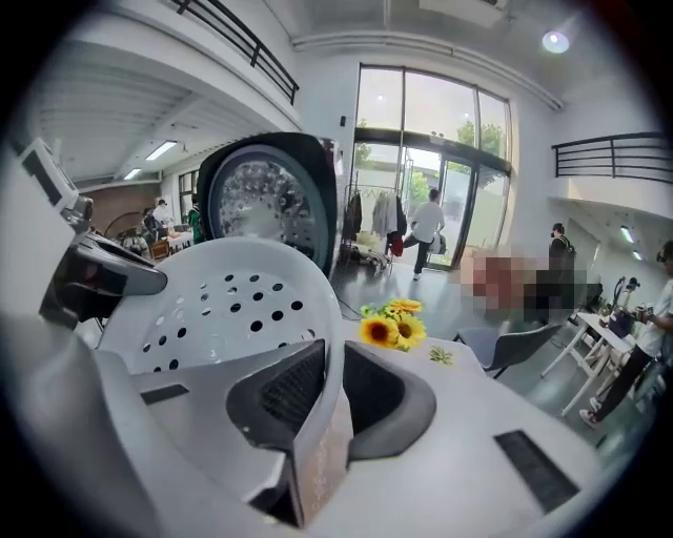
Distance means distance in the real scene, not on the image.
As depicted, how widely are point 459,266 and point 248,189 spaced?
3919 mm

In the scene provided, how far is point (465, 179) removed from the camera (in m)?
2.440

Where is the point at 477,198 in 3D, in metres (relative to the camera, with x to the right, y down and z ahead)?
(2.936, -1.419, 2.492)

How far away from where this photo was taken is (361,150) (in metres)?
2.661

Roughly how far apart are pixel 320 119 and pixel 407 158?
5.997 ft

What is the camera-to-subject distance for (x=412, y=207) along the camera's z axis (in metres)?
2.886

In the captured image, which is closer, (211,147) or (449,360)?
(449,360)

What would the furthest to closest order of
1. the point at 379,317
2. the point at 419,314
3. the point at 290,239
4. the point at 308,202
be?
the point at 419,314 > the point at 379,317 > the point at 290,239 > the point at 308,202

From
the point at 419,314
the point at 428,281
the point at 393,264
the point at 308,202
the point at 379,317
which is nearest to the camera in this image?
the point at 308,202

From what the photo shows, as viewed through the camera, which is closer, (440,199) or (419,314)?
(419,314)

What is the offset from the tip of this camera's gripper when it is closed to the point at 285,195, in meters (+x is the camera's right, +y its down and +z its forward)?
(-0.056, -0.141, 0.078)

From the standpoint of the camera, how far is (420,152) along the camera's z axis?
8.110 ft

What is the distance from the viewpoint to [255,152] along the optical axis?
6.43 inches

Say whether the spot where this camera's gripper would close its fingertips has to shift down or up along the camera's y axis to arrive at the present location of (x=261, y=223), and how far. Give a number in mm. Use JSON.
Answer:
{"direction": "up", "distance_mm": 117}

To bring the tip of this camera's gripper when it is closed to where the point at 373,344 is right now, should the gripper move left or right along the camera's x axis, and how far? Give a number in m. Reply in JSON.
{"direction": "right", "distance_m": 0.094}

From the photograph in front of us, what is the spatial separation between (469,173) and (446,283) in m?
2.287

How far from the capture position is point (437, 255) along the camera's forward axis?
308.5 cm

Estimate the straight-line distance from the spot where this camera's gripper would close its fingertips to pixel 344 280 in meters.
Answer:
2.349

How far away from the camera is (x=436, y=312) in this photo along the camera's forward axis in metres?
1.810

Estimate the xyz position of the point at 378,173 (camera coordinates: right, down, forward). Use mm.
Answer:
(815, -1798, 2780)

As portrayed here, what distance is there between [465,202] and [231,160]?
152.47 inches

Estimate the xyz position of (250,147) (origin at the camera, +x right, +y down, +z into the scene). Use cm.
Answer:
(-10.8, -15.2, 16.1)

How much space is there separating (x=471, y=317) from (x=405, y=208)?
7.402 feet

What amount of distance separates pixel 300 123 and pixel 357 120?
1.086 metres

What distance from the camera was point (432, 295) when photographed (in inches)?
86.12

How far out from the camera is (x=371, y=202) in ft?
9.479
